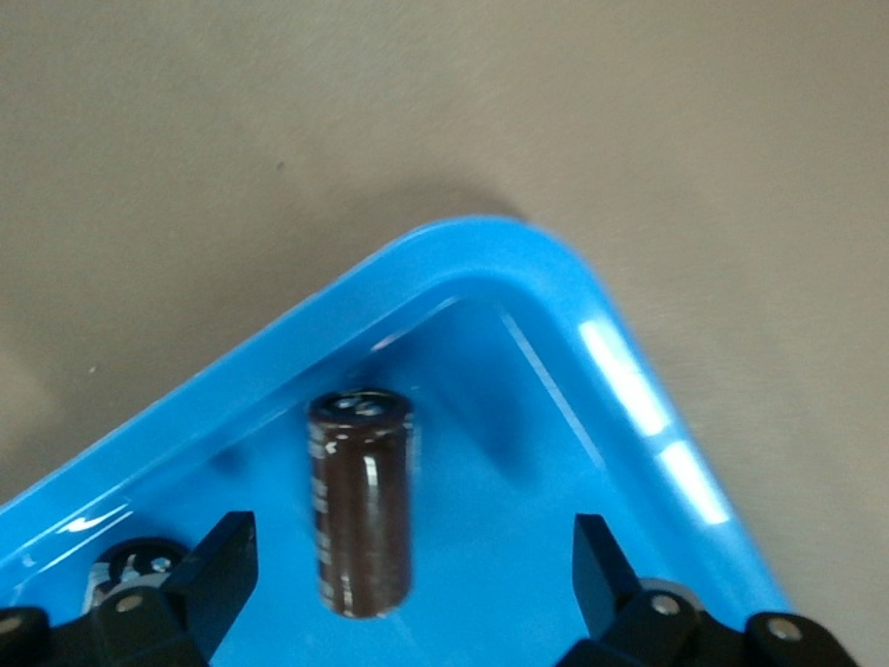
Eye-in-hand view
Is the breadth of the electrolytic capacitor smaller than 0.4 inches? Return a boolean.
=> false
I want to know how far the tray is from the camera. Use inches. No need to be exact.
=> 5
